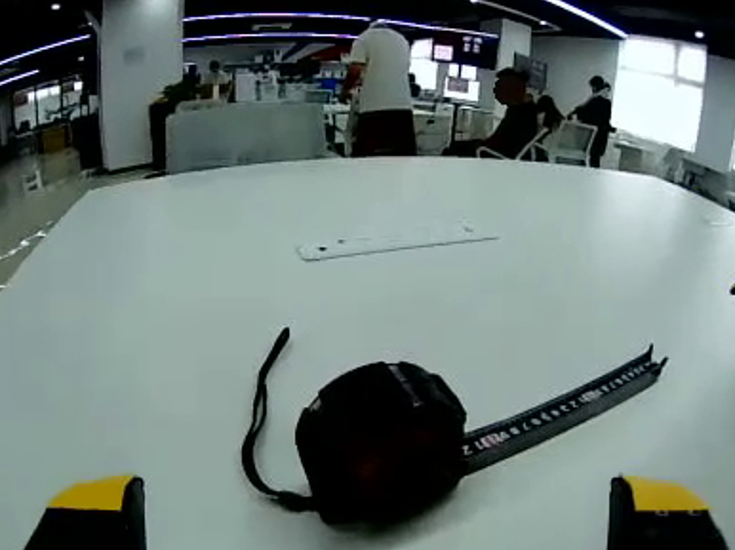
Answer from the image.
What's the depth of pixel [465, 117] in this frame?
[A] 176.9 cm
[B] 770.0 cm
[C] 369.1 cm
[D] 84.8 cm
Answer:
C
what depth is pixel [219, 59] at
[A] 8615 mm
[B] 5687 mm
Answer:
B
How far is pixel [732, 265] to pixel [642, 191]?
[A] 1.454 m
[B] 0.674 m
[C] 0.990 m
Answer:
B
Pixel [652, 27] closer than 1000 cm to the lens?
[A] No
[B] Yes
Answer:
B
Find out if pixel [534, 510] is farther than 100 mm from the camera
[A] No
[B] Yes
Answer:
B
